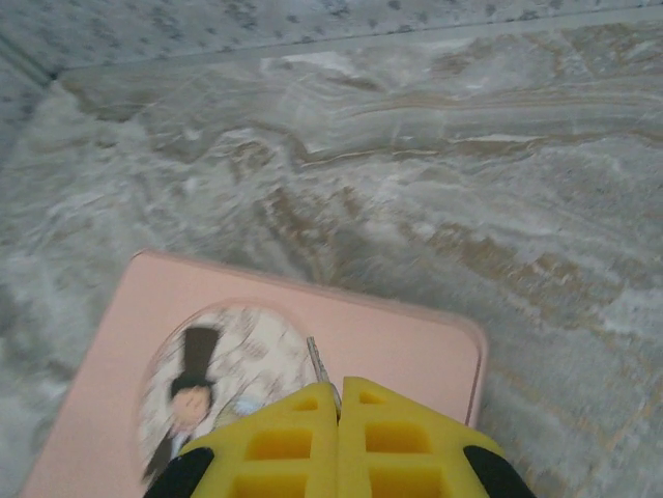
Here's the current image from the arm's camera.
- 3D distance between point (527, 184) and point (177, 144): 36.0 cm
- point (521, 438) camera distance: 23.5 cm
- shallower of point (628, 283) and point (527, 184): point (628, 283)
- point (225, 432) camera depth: 7.0 cm
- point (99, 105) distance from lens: 54.5 cm
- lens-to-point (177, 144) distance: 45.1 cm
